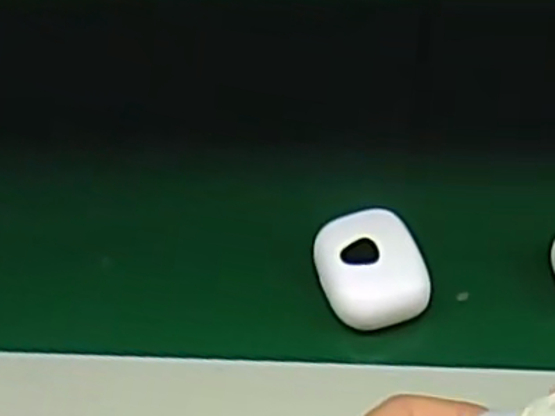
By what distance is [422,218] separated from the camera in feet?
3.471

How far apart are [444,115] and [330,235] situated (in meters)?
0.649

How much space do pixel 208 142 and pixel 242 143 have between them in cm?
4.0

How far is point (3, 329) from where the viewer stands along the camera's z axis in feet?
3.227

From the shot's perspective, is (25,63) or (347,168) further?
(347,168)

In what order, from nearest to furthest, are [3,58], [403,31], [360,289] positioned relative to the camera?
[360,289], [3,58], [403,31]

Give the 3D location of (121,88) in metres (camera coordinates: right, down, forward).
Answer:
(-0.176, -0.136, 1.022)

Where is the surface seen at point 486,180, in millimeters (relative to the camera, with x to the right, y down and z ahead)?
(248, -32, 1035)

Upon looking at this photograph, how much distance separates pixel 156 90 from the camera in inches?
40.46

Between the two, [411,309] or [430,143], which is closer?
[411,309]

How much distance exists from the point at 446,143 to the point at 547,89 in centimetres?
13.3

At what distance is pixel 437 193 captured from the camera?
1054mm

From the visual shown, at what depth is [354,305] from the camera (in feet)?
1.296

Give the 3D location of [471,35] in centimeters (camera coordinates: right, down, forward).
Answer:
(22.1, -19.8, 99.7)

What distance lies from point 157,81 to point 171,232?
0.178m

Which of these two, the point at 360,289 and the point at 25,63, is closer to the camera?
the point at 360,289

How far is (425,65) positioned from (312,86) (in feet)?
0.439

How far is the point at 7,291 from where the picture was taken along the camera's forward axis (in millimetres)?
977

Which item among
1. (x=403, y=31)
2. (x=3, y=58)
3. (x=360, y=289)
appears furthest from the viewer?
(x=403, y=31)

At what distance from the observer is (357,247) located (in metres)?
0.407

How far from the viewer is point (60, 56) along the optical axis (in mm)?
956

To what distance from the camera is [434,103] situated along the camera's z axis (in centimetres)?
103.0
